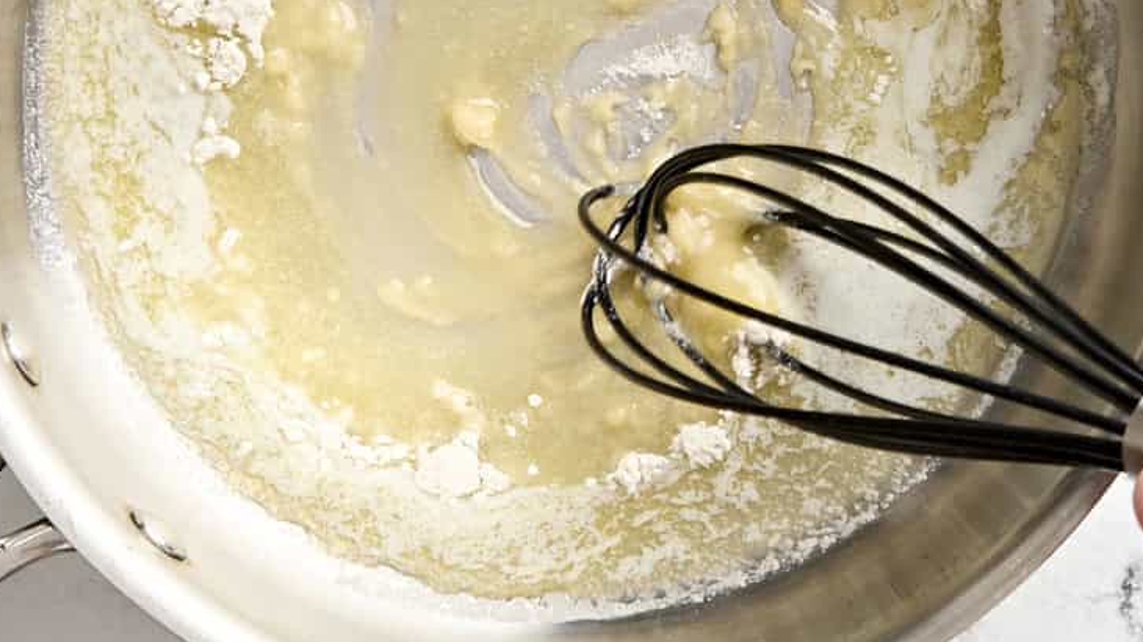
Operator: How far is the whisk wire from me, looking through this camera?
A) 33.5 centimetres
B) 51.2 centimetres
Robot: B
Operator: How far is pixel (329, 3) from me, looking through this camera?
A) 87.4 centimetres
B) 53.6 centimetres
Robot: B
Operator: How far is pixel (519, 80) from me, looking through this camera?
A) 17.6 centimetres
B) 54.1 centimetres
C) 30.8 centimetres
Robot: B
Operator: How far is pixel (13, 88) from me, looking through this camera?
A) 25.7 centimetres
B) 6.6 centimetres
C) 13.0 centimetres
D) 50.8 centimetres
Robot: D
Operator: How far is pixel (589, 429) from me, looking through this camera?
A) 114.0 centimetres
B) 52.9 centimetres
Robot: B
Operator: How far is the whisk wire @ (894, 251) away from pixel (13, 88)?
A) 14.4 centimetres
B) 20.4 centimetres
C) 10.2 centimetres
Robot: B
Operator: How far off is pixel (329, 3) from pixel (589, 429)?
A) 11.9 centimetres
B) 5.6 centimetres
Robot: A
